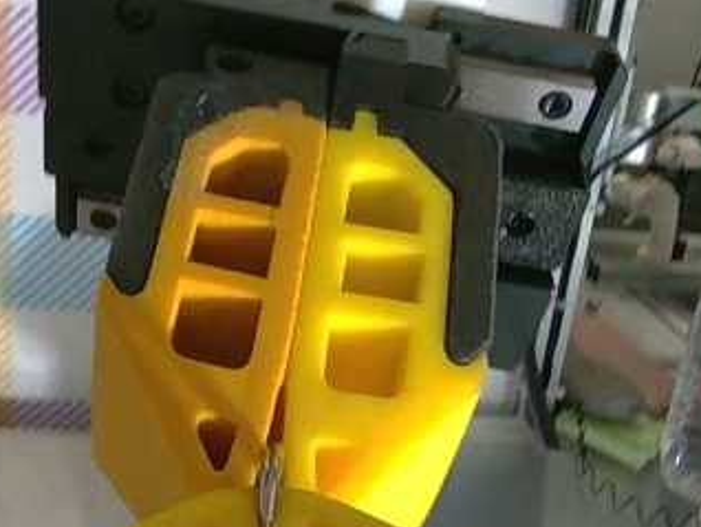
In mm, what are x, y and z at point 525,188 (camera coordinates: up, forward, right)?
(14, 160, 31)

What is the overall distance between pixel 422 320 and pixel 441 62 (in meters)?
0.043

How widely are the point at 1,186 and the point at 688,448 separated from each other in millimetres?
601

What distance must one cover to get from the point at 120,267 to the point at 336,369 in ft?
0.100

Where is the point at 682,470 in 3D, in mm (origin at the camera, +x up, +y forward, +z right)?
(-166, 738, 265)

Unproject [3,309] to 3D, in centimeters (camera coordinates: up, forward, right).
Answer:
(-4.2, 74.1, -30.7)

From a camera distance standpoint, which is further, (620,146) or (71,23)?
(620,146)

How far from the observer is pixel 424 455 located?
10.5 cm

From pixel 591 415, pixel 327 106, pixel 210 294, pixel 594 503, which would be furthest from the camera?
pixel 591 415

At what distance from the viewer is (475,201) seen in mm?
122

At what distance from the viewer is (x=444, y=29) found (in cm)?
15.2

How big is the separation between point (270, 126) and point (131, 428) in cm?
4.5

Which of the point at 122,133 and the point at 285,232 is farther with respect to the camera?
the point at 122,133

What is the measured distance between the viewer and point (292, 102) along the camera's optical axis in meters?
0.126

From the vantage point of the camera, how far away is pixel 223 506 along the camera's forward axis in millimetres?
86

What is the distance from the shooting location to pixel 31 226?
718 millimetres

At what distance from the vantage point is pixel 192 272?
0.353 ft

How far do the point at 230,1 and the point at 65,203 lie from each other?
58mm

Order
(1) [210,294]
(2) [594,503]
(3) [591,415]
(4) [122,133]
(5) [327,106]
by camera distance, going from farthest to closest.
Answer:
(3) [591,415], (2) [594,503], (4) [122,133], (5) [327,106], (1) [210,294]

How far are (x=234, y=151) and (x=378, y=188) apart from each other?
0.068ft

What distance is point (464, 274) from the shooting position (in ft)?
0.382

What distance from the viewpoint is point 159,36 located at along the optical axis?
0.451 ft

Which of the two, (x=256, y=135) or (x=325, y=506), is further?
(x=256, y=135)
